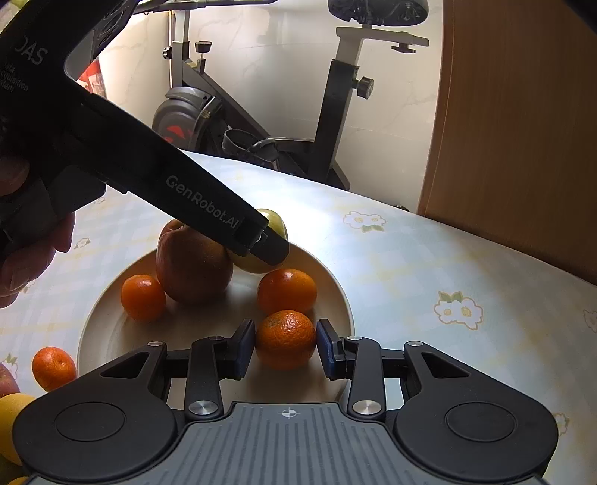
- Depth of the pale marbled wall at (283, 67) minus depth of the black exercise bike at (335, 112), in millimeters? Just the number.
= 243
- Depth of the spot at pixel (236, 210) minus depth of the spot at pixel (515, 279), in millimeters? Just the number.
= -109
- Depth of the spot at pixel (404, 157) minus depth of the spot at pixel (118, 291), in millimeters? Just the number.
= 646
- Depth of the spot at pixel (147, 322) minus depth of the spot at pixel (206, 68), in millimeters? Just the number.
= -785
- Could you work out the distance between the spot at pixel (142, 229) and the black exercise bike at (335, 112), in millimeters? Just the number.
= 524
